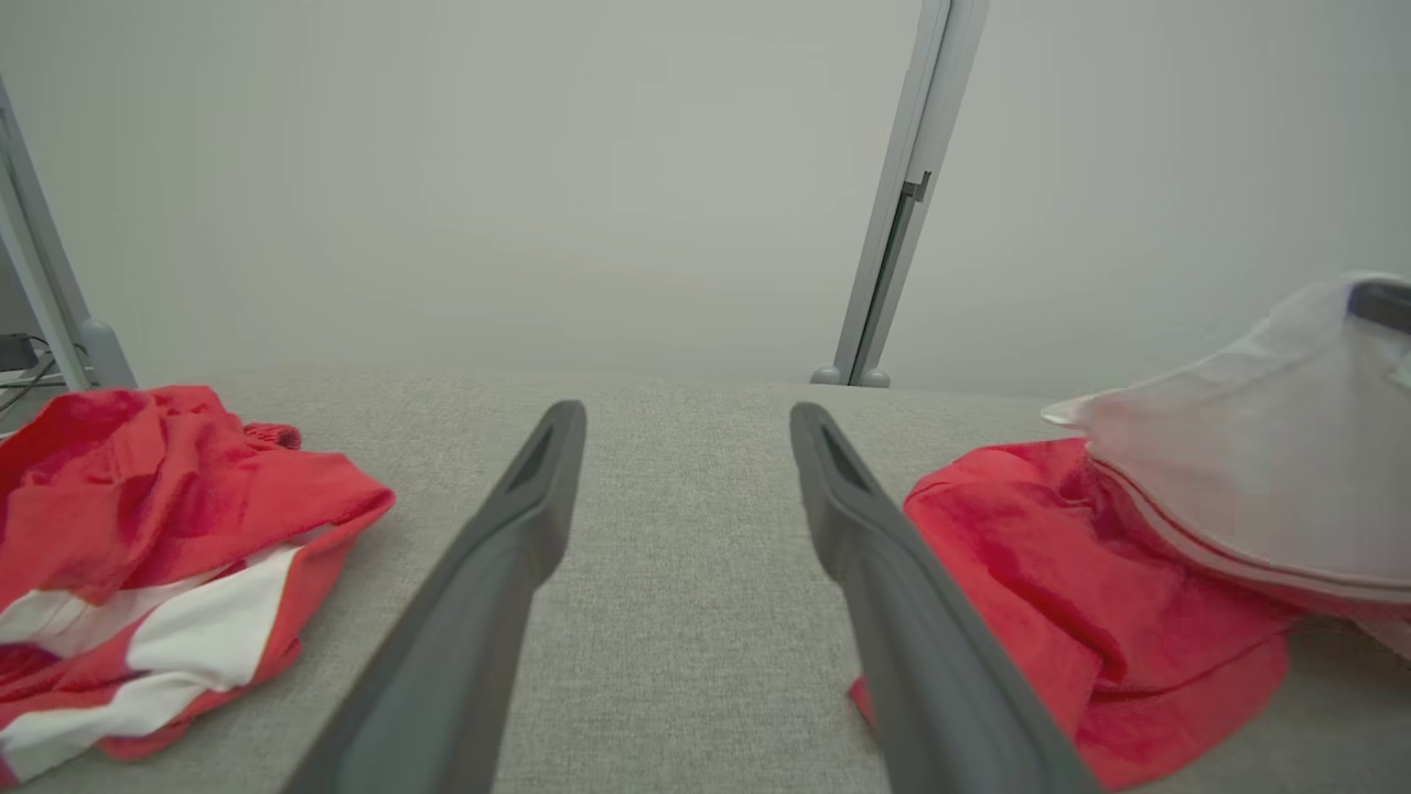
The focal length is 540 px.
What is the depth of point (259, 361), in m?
0.70
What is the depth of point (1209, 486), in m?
0.22
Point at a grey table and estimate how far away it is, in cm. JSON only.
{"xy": [684, 575], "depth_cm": 24.0}
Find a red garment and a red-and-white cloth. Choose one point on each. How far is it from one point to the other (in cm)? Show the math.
Red garment: pixel (1058, 597), depth ≈ 19.8 cm
Red-and-white cloth: pixel (167, 551), depth ≈ 18.1 cm
Gap in the image plane ≈ 32.1 cm
Depth gap = 19.8 − 18.1 = 1.7 cm
Total distance = √(gap in the image plane² + depth gap²) = √(32.1² + 1.7²) = 32.1 cm
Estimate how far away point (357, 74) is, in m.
0.55
